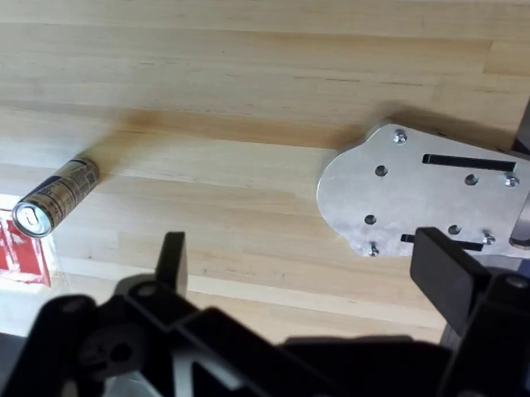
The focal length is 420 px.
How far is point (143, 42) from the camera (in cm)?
50.9
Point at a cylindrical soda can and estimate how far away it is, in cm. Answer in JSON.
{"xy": [43, 208], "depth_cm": 50.2}
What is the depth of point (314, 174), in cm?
54.7
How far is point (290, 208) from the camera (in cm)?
57.8
